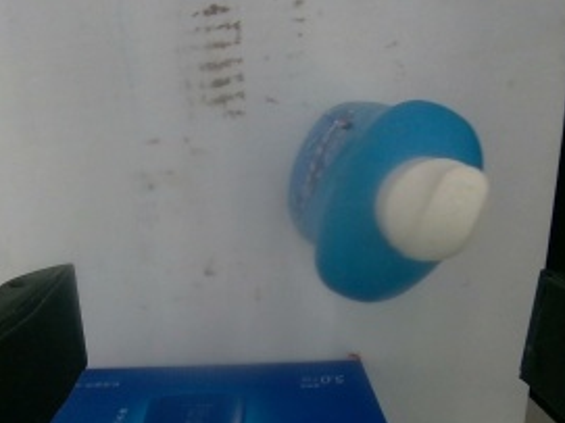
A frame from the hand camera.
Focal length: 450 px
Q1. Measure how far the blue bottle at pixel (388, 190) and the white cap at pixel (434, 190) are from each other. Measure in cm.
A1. 1.5 centimeters.

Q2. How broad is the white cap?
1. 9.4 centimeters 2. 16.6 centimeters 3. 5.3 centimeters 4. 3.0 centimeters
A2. 4

